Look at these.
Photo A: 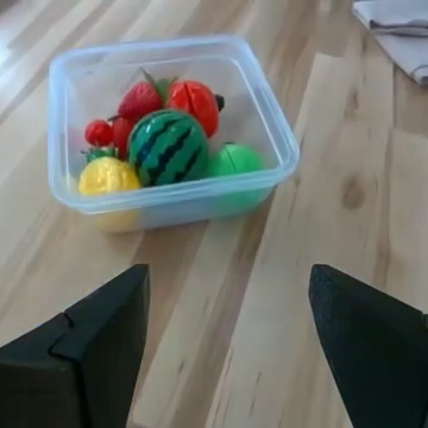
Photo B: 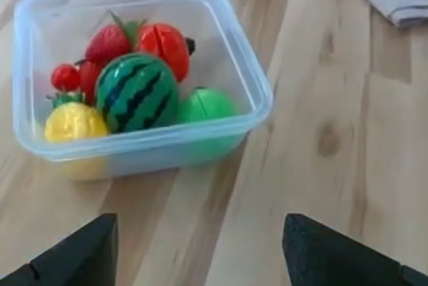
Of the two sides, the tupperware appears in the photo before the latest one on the left.
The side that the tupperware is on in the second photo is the left.
